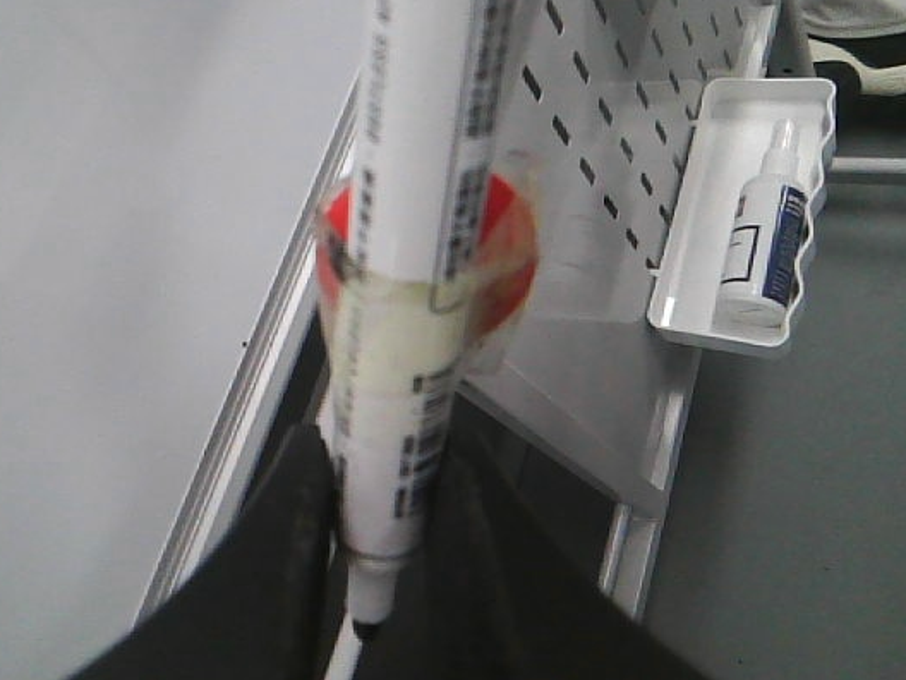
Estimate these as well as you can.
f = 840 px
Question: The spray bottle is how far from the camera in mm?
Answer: 531

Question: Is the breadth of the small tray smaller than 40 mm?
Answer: No.

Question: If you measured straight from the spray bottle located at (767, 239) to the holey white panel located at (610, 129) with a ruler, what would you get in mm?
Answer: 133

